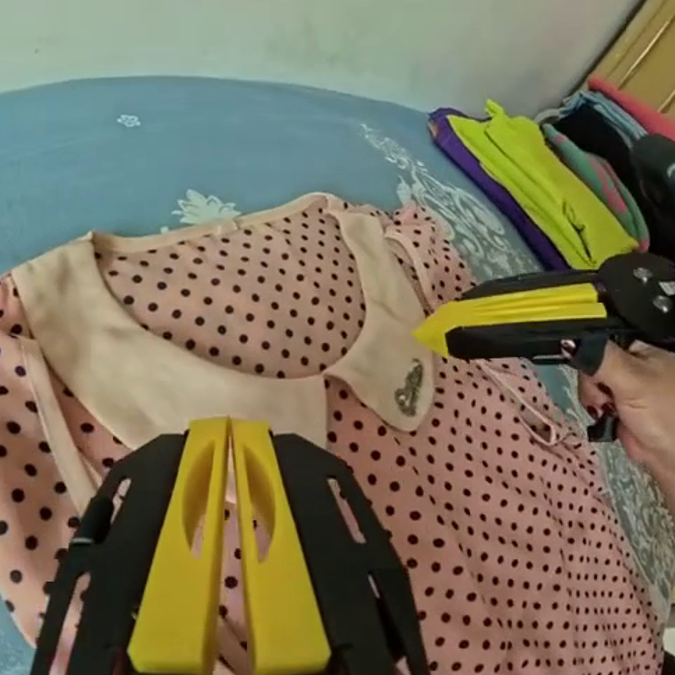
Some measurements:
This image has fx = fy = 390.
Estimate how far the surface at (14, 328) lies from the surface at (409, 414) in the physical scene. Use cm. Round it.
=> 30 centimeters.
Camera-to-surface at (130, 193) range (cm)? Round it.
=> 31 centimeters.
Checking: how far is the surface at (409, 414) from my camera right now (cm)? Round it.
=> 32 centimeters.
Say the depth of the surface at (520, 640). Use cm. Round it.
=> 24 centimeters.
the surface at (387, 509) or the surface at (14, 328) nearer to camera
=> The surface at (14, 328).
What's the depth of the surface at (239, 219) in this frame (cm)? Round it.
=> 35 centimeters.
